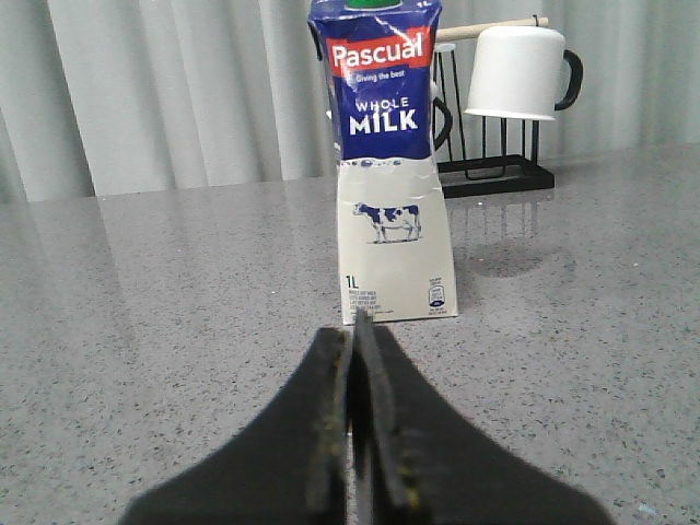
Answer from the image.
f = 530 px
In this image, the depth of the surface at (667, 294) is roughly thirty-five centimetres.
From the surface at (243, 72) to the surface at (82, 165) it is twenty-eight centimetres.
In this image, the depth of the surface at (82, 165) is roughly eighty centimetres.
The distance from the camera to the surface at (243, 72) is seventy-six centimetres.
